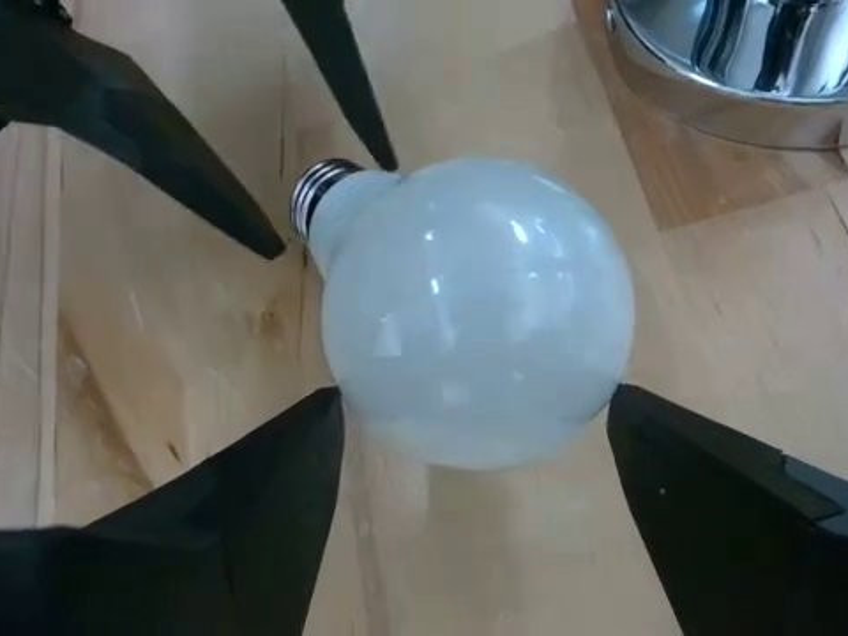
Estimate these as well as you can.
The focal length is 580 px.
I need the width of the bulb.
5.7 centimetres
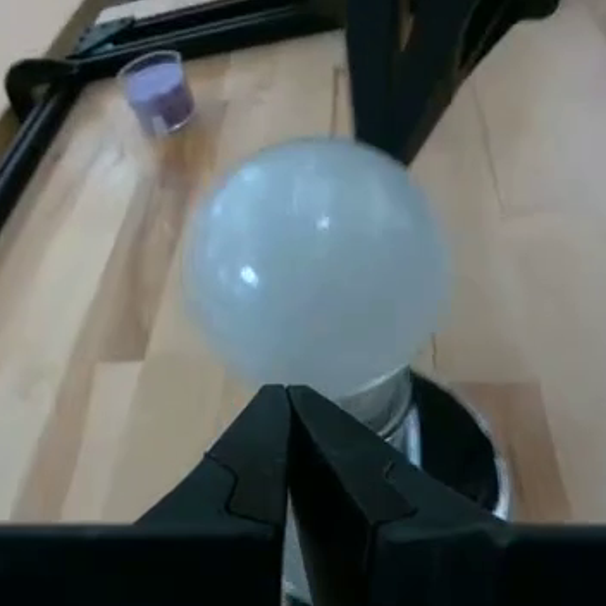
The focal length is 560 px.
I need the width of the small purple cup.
4.5 centimetres
